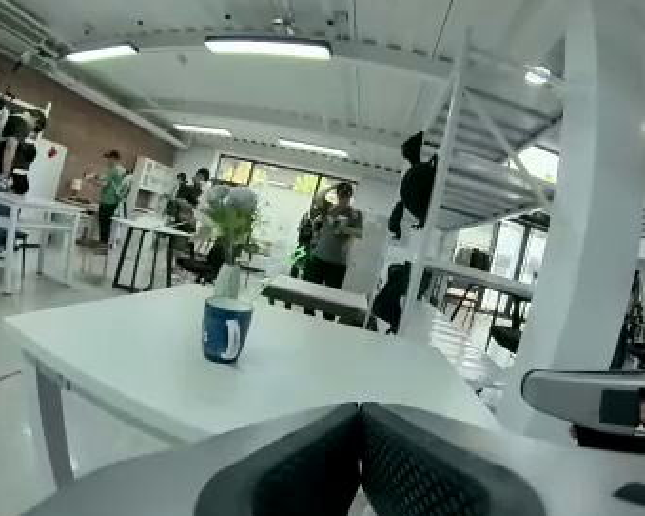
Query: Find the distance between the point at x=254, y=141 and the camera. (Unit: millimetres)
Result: 6257
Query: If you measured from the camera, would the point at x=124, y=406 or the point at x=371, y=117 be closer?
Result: point at x=124, y=406
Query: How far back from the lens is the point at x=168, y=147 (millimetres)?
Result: 6414
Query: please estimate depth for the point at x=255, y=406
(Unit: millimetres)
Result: 505
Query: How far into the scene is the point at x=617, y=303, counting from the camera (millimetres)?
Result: 1001
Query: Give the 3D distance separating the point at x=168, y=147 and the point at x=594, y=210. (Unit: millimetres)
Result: 7758
